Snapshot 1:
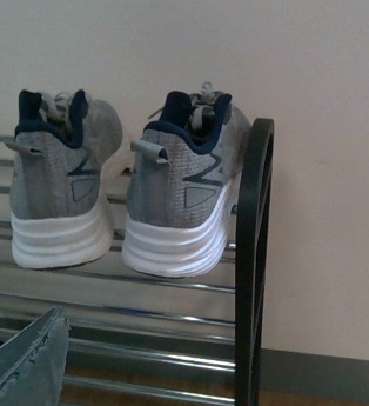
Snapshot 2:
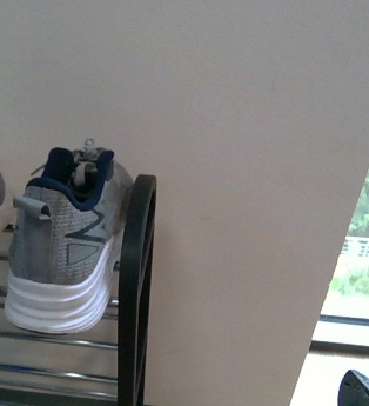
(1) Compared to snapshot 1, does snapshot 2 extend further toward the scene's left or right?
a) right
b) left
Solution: a
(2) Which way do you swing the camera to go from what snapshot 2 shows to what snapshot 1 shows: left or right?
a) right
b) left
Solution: b
